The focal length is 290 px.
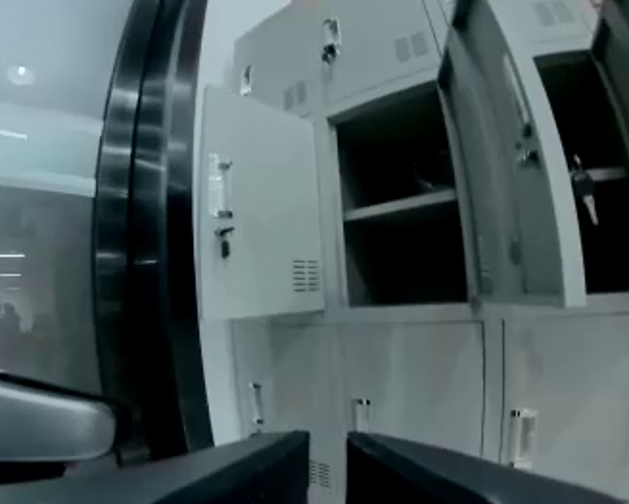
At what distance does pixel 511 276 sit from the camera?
0.287 metres

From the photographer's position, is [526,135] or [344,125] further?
[344,125]

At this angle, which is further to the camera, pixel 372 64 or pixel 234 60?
pixel 234 60

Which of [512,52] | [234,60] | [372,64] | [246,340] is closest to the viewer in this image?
[512,52]

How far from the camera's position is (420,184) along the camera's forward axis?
55.3 centimetres

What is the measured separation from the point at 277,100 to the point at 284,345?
600mm

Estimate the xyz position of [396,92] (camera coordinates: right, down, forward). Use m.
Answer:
(0.156, -0.315, 0.529)

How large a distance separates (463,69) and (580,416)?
54.5cm

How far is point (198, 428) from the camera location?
0.580 meters

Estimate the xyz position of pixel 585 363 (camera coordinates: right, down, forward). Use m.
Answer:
(0.396, 0.151, 0.304)

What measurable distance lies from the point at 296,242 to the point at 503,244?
0.353 m

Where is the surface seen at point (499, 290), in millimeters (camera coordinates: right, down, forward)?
(232, 44, 322)

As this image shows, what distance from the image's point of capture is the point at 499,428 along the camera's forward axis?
1.180 feet

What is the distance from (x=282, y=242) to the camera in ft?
1.726

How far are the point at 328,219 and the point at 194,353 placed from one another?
1.413 feet

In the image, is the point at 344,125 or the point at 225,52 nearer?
the point at 344,125

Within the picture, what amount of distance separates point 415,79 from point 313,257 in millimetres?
400

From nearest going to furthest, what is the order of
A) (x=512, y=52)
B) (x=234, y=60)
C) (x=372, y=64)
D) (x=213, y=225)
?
(x=512, y=52)
(x=213, y=225)
(x=372, y=64)
(x=234, y=60)

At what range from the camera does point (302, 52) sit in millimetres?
676

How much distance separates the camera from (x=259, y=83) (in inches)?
29.46

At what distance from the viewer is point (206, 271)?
421 mm

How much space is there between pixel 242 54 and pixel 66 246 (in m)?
0.736

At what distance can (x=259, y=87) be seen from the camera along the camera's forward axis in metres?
0.747
